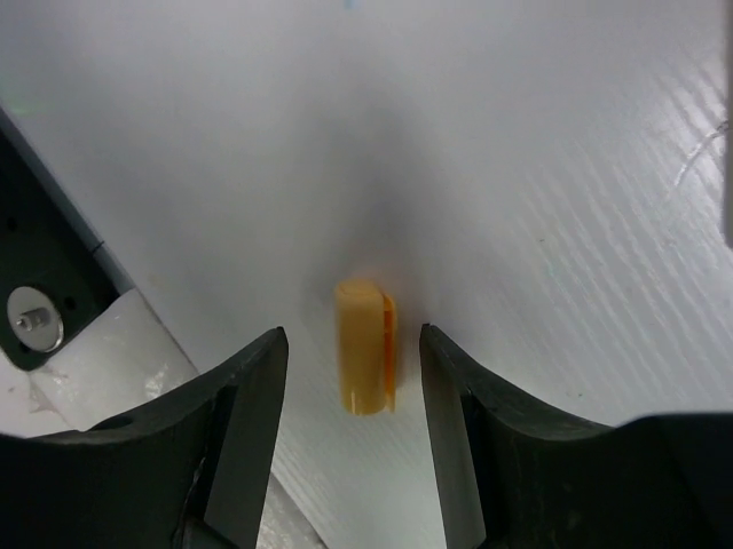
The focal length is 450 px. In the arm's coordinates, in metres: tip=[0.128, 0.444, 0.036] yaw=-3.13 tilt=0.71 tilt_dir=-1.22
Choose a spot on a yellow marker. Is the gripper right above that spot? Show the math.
Yellow marker: pixel (364, 309)
Going straight down, the gripper lands at: (352, 336)
Gap right in the image ≈ 0.006 m
Gap up in the image ≈ 0.013 m
Image right, in the arm's axes = (cos(yaw), sin(yaw)) = (cos(-3.13), sin(-3.13)) = (-1.000, -0.012)
Image up, in the arm's axes = (-sin(yaw), cos(yaw)) = (0.012, -1.000)
Move = gap right · image right + gap up · image up = 0.006 · (-1.000, -0.012) + 0.013 · (0.012, -1.000) = (-0.006, -0.013) m
New position = tip + move = (0.128, 0.444) + (-0.006, -0.013) = (0.122, 0.431) m
Length of the move = √((-0.006)² + (-0.013)²) = 0.014 m
Lined up (within 0.02 m)? 0.014 < 0.02, so yes
